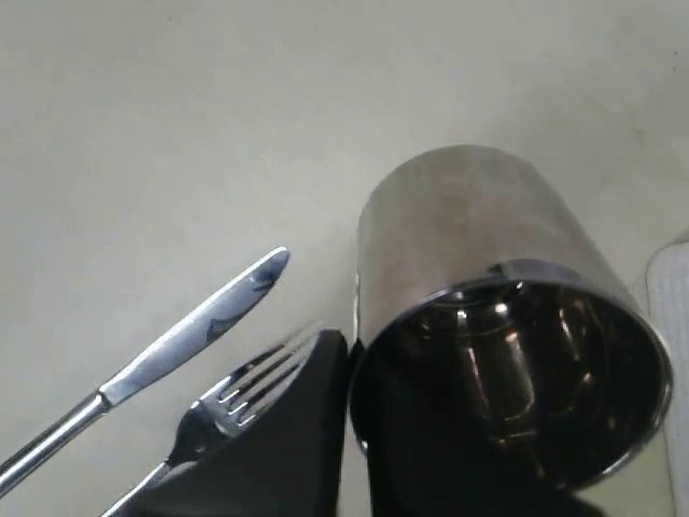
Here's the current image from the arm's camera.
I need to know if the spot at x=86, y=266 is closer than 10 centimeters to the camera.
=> no
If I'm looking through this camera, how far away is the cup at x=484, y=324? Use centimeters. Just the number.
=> 16.3
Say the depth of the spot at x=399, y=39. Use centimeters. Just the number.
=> 25.2
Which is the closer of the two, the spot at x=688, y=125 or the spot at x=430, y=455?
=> spot at x=430, y=455
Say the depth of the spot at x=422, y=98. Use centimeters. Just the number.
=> 25.0
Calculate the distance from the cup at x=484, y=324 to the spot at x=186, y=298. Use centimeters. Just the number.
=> 13.7
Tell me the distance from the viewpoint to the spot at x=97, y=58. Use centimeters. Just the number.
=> 24.6
